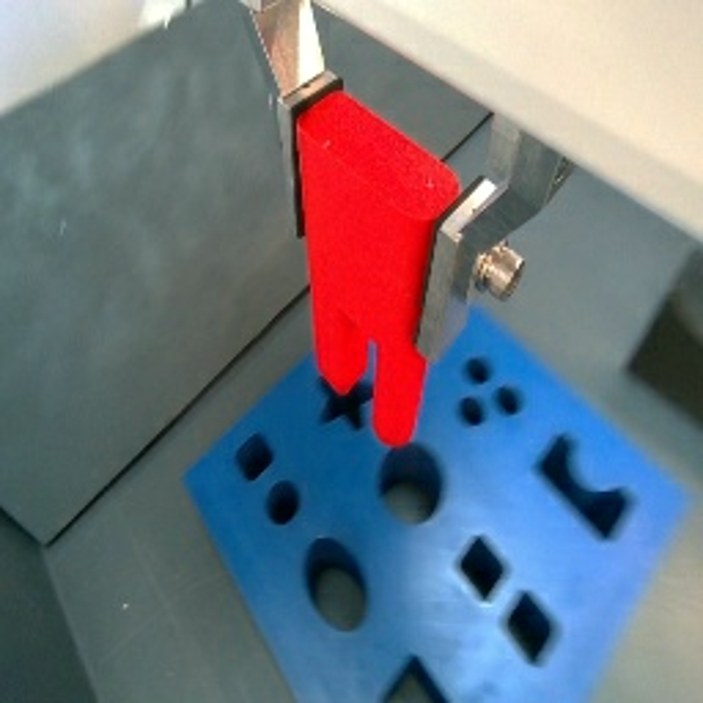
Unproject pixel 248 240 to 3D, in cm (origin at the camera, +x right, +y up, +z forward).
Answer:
(-8.5, 7.7, 38.7)

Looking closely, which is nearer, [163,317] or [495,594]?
[495,594]

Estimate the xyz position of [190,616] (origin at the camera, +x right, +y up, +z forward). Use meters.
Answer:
(-0.106, -0.136, 0.296)

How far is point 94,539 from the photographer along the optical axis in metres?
0.327

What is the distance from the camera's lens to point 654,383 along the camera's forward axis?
342mm

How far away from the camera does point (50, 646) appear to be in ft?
0.904

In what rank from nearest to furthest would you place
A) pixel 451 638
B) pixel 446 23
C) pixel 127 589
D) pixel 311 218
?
1. pixel 446 23
2. pixel 311 218
3. pixel 451 638
4. pixel 127 589

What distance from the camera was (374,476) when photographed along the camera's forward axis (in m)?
0.281

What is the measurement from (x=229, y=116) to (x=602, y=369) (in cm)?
36.1

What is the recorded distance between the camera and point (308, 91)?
0.129 meters

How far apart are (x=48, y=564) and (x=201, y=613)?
4.99 inches

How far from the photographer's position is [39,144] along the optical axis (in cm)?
31.3

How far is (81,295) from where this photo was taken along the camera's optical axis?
0.326 metres

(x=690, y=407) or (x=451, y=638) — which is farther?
(x=690, y=407)

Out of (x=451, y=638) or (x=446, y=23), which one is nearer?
(x=446, y=23)

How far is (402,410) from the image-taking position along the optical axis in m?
0.168

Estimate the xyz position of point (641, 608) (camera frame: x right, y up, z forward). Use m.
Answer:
(0.195, -0.124, 0.278)

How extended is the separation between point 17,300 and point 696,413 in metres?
0.513

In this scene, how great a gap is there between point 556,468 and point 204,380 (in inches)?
11.10

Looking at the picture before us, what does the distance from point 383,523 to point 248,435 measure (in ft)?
0.342

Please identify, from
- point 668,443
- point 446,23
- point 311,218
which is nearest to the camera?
point 446,23

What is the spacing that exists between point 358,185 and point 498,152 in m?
0.038

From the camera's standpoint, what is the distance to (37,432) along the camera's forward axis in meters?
0.315
